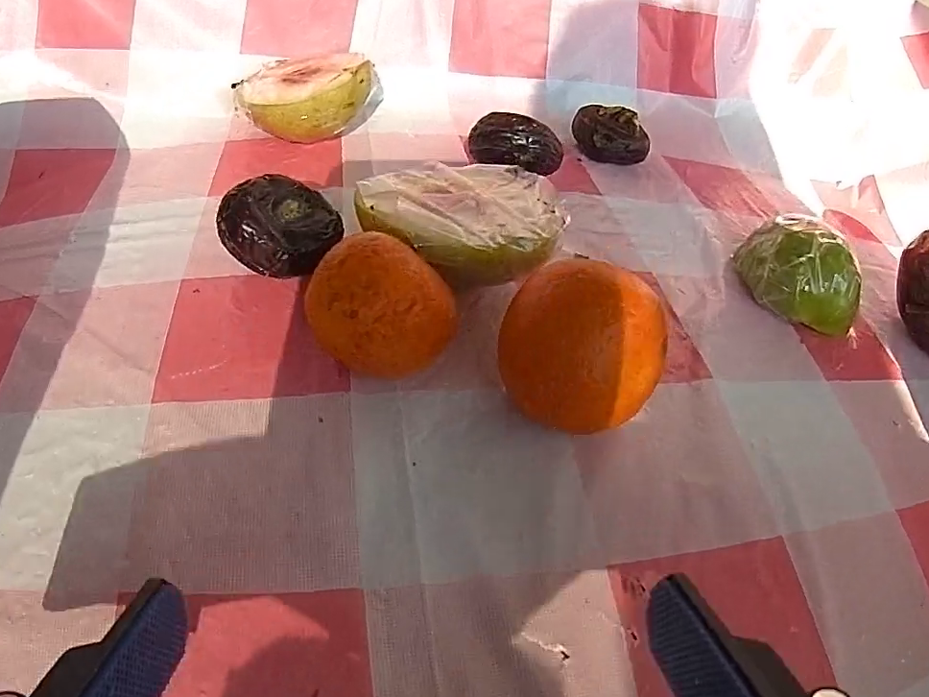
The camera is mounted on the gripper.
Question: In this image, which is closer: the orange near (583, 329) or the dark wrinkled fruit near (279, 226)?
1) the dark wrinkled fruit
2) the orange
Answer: 2

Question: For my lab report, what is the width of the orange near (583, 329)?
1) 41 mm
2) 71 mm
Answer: 1

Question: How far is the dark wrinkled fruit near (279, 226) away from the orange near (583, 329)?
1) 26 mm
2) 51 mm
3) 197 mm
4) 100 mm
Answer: 4

